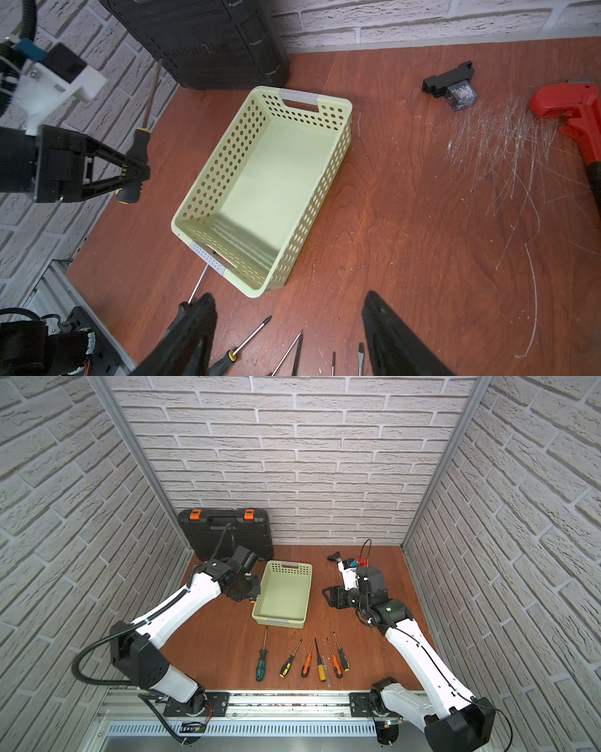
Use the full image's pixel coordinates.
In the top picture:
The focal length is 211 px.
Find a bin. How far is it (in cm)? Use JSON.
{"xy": [270, 182], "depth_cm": 42.1}
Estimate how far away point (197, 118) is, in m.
0.605
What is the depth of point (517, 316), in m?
0.233
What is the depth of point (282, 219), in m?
0.379
